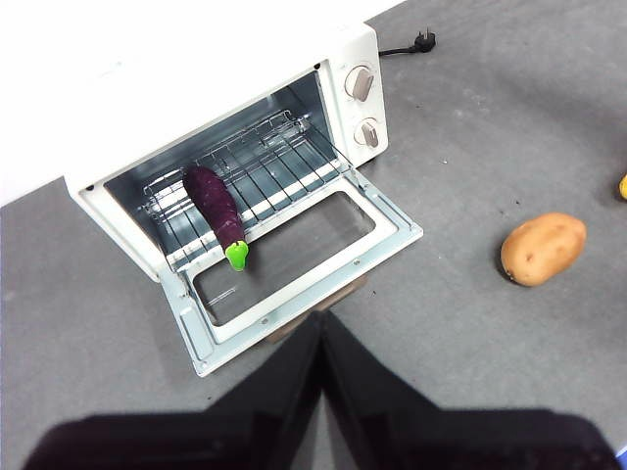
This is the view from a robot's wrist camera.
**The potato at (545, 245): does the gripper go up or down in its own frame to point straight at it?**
Go down.

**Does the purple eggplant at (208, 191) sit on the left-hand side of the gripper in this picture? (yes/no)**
Yes

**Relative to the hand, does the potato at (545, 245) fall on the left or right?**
Confirmed: right.

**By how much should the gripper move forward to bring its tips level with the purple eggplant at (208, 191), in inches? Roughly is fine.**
16 inches or so.

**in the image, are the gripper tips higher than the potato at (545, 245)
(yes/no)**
No.

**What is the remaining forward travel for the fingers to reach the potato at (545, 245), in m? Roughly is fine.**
Looks like 0.32 meters.

